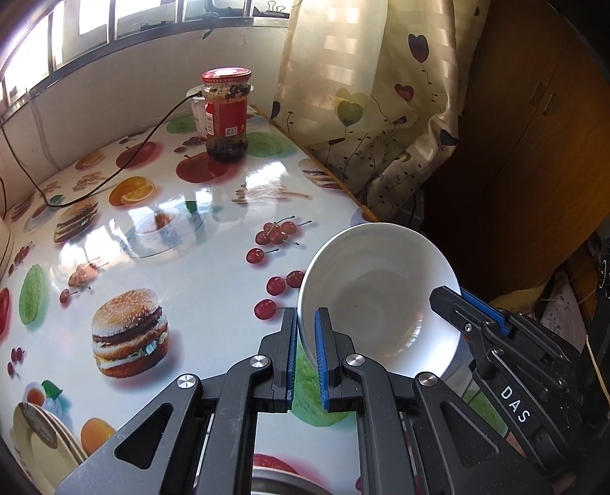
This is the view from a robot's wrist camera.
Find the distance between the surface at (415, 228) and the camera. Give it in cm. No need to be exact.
62cm.

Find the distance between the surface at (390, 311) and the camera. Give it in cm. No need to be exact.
16cm.

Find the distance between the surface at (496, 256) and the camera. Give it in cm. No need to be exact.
64cm.

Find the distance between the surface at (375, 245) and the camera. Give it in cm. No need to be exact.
15cm.

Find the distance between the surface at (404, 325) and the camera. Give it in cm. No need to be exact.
15cm.

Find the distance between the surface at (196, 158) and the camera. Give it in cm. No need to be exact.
31cm.

